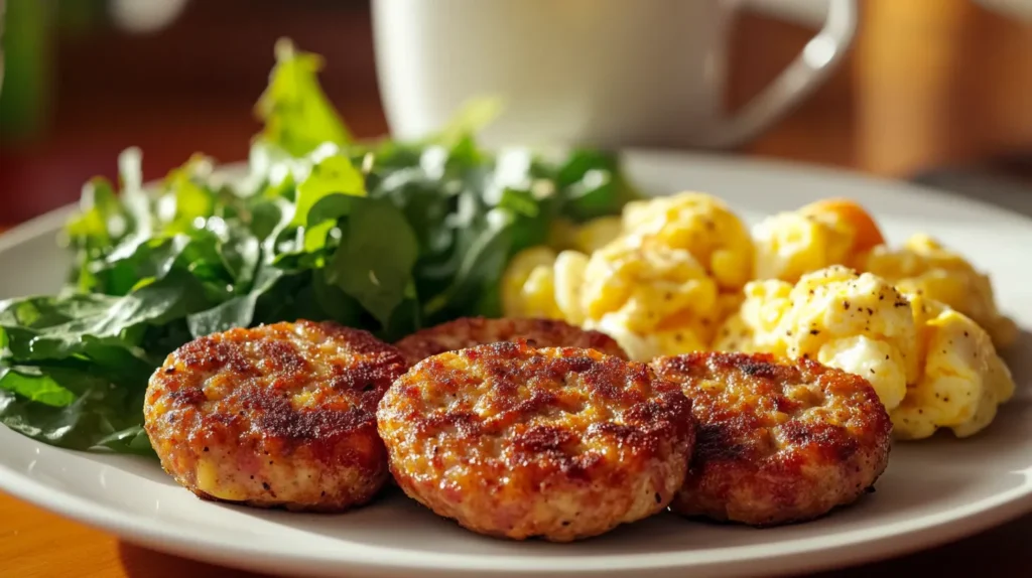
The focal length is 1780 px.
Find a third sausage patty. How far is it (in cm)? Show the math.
Pixel: (777, 437)
Edges: (655, 371), (887, 453)
Apparent size = sqrt((887 - 655)^2 + (453 - 371)^2) = 246 px
Real size ≈ 5.0 cm
Depth = focal length * real size / apparent size = 1780 * 5.0 / 246 = 36.2 cm
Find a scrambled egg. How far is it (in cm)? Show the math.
Pixel: (878, 346)
Edges: (746, 295), (1011, 396)
Apparent size = sqrt((1011 - 746)^2 + (396 - 295)^2) = 284 px
Real size ≈ 6.4 cm
Depth = focal length * real size / apparent size = 1780 * 6.4 / 284 = 40.1 cm
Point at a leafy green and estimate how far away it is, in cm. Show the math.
Pixel: (298, 104)
Edges: (280, 40), (310, 150)
Apparent size = sqrt((310 - 280)^2 + (150 - 40)^2) = 114 px
Real size ≈ 3.7 cm
Depth = focal length * real size / apparent size = 1780 * 3.7 / 114 = 57.8 cm
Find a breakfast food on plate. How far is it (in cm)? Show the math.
Pixel: (538, 440)
Edges: (380, 431), (689, 449)
Apparent size = sqrt((689 - 380)^2 + (449 - 431)^2) = 310 px
Real size ≈ 6.1 cm
Depth = focal length * real size / apparent size = 1780 * 6.1 / 310 = 35.0 cm
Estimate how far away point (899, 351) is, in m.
0.40
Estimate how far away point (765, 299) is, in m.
0.43
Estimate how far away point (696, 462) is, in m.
0.36
